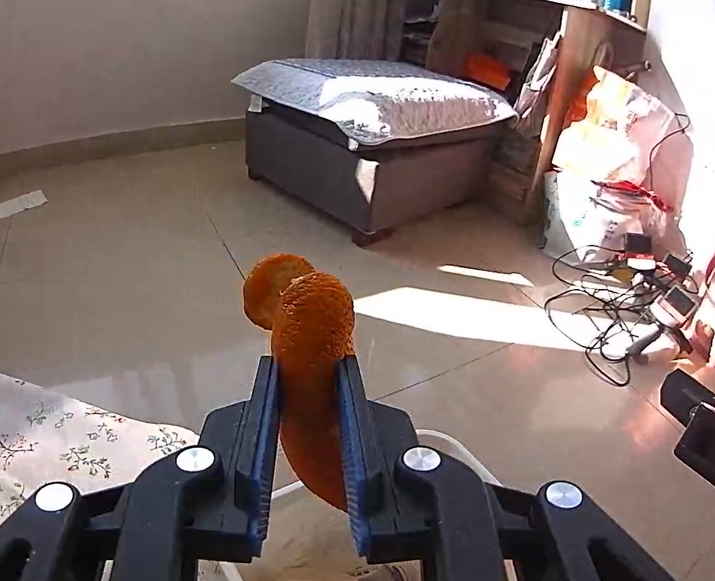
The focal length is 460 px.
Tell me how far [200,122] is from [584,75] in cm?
136.1

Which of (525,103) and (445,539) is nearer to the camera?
(445,539)

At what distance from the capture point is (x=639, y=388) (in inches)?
32.20

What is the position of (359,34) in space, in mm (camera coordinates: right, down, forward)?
(25, -894, 1449)

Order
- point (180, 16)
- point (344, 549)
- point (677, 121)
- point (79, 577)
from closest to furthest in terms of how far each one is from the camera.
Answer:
point (79, 577)
point (344, 549)
point (677, 121)
point (180, 16)

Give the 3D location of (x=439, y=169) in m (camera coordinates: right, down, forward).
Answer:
(0.218, -0.313, 1.172)

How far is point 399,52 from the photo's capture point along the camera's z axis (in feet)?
5.203

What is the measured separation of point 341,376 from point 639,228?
4.196 feet

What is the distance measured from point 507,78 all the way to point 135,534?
1691mm

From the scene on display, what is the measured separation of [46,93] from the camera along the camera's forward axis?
123.9 cm

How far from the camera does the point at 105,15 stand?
3.928ft

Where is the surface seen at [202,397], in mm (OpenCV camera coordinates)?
(-247, 176, 706)

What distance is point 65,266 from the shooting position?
926 millimetres

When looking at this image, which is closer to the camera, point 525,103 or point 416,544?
point 416,544

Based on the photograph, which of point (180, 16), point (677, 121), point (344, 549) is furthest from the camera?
point (180, 16)

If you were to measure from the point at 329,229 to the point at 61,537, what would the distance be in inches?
45.51

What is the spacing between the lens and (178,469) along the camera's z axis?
0.242 ft

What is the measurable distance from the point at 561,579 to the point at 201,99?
5.915 feet

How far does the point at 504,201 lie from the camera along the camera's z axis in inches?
53.72

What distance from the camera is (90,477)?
295mm

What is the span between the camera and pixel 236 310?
894 millimetres

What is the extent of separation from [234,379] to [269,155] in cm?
75.2

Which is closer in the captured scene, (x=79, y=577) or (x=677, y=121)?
(x=79, y=577)
